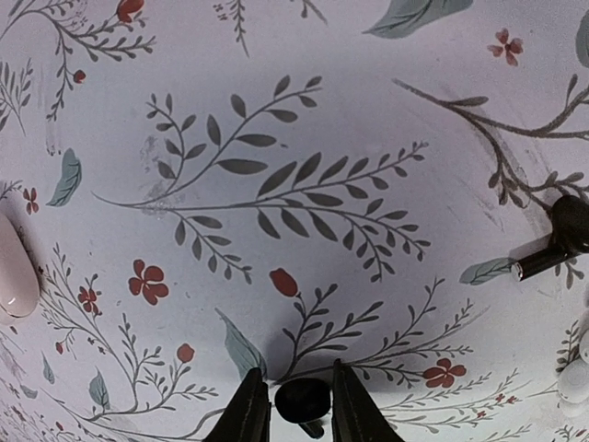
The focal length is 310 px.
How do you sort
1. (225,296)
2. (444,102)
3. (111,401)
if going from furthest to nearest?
(111,401)
(225,296)
(444,102)

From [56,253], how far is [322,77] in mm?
120

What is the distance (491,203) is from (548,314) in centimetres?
4.8

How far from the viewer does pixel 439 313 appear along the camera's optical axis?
3.29 inches

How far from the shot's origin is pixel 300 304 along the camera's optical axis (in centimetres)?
9.0

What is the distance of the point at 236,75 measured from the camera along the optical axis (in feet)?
0.254

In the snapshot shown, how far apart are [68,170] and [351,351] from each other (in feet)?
0.381

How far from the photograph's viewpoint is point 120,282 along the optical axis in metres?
0.099

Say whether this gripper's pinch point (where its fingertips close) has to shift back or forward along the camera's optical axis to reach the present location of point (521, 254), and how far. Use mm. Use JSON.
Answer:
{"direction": "back", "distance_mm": 18}

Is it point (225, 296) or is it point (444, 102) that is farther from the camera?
point (225, 296)

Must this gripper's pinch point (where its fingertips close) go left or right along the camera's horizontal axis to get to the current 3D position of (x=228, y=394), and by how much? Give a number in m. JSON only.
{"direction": "left", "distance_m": 0.026}

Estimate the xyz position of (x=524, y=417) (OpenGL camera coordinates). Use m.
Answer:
(0.095, -0.082, -0.088)

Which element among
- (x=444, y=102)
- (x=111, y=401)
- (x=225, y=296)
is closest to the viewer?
(x=444, y=102)

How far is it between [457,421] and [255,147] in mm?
121

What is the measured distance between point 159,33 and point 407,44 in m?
0.071

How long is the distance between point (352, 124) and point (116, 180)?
0.075 m

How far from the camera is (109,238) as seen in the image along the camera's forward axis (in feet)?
0.314

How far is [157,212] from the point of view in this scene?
9.0 cm

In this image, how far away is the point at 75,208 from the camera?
9.6 centimetres

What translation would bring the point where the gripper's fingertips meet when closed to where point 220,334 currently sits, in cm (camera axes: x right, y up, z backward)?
(-2.6, 1.4, -0.3)

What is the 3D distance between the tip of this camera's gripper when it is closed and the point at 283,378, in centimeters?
0.7

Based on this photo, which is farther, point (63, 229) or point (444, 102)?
point (63, 229)

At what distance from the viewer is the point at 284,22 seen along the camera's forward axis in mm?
72

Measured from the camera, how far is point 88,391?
0.122 meters

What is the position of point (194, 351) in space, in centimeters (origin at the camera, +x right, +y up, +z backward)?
(-3.6, -4.7, -10.1)

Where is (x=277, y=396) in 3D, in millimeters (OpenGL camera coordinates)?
(-6, -59, -93)

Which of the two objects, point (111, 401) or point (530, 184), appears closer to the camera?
point (530, 184)
